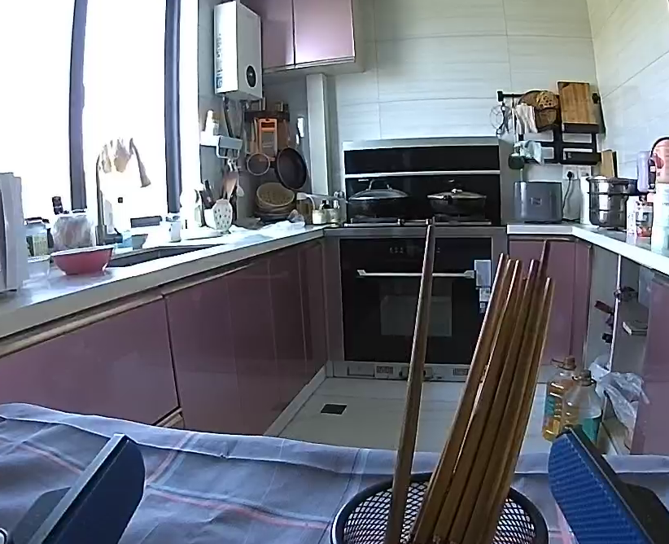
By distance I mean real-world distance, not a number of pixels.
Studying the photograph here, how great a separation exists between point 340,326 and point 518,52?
1932mm

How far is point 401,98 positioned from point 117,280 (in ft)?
7.547

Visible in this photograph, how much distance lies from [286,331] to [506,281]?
193.6 cm

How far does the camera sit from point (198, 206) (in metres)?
2.424

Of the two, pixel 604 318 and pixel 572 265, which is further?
pixel 572 265

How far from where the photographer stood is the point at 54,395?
0.818 metres

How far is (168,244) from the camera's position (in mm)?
1977

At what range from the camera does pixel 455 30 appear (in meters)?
2.726

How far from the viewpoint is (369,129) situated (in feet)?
9.695

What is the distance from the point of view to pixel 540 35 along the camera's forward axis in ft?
8.519

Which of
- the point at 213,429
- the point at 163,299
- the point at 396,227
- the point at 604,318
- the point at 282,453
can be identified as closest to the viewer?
the point at 282,453

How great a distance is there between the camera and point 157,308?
118.9 centimetres

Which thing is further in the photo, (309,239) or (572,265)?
(309,239)

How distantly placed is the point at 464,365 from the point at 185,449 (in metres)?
2.178

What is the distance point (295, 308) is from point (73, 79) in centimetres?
138.9

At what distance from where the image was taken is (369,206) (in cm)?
266.6

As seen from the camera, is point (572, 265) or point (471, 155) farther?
point (471, 155)

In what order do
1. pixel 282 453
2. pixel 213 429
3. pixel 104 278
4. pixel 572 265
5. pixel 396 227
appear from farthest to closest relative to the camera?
pixel 396 227
pixel 572 265
pixel 213 429
pixel 104 278
pixel 282 453

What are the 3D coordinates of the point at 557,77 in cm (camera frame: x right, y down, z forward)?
(132.2, -117.5, 261.1)

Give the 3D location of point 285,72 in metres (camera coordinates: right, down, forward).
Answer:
(-0.297, -1.201, 2.823)

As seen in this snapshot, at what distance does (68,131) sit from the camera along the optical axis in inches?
66.97

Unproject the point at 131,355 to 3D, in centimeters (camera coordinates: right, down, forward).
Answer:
(-46.9, 18.8, 107.3)

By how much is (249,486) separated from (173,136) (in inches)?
93.00
